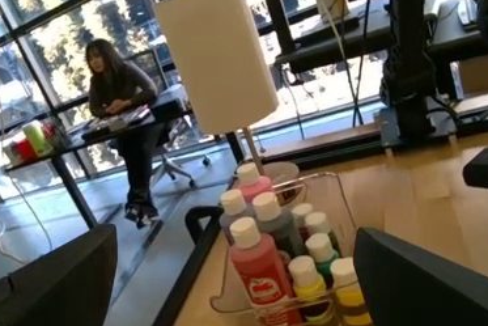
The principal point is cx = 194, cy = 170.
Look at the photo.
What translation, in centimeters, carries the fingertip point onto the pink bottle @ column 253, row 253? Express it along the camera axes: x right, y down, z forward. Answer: (5.0, 6.6, 32.7)
